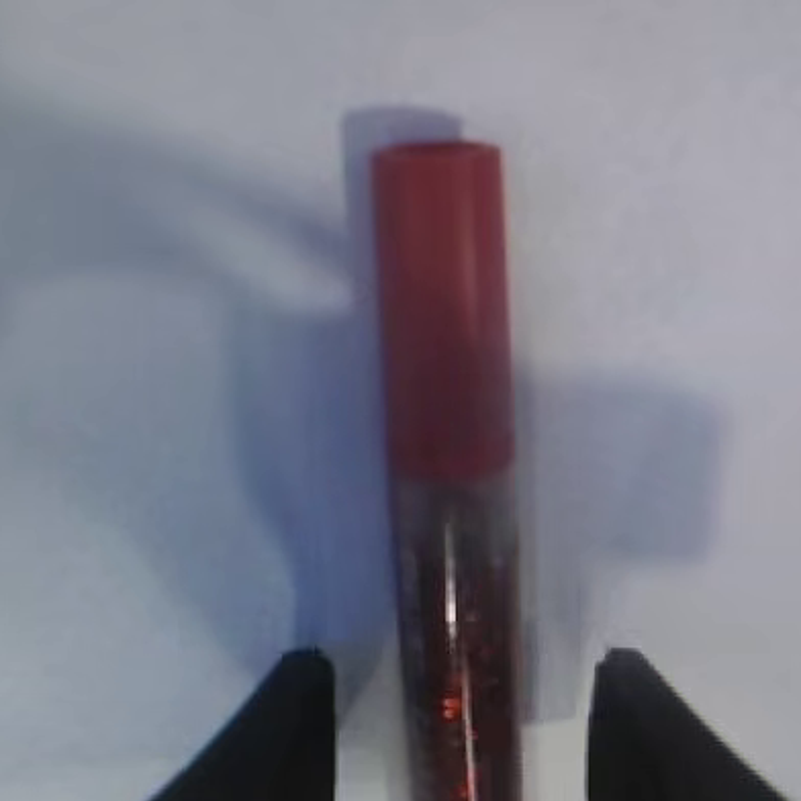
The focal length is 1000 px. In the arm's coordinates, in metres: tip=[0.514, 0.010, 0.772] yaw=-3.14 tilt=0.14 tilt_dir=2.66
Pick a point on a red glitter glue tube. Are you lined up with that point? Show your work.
Red glitter glue tube: at (446, 409)
Spot straight below the gripper: (464, 721)
Gap right in the picture ≈ -0.003 m
Gap up in the picture ≈ 0.042 m
Picture right, in the arm's axes = (cos(yaw), sin(yaw)) = (cos(-3.14), sin(-3.14)) = (-1.000, -0.002)
Picture up, in the arm's axes = (-sin(yaw), cos(yaw)) = (0.002, -1.000)
Move = gap right × picture right + gap up × picture up = -0.003 × (-1.000, -0.002) + 0.042 × (0.002, -1.000) = (0.003, -0.042) m
New position = tip + move = (0.514, 0.010) + (0.003, -0.042) = (0.517, -0.032) m
Length of the move = √(0.003² + (-0.042)²) = 0.042 m
Lined up (within 0.02 m)? 0.042 ≥ 0.02, so no
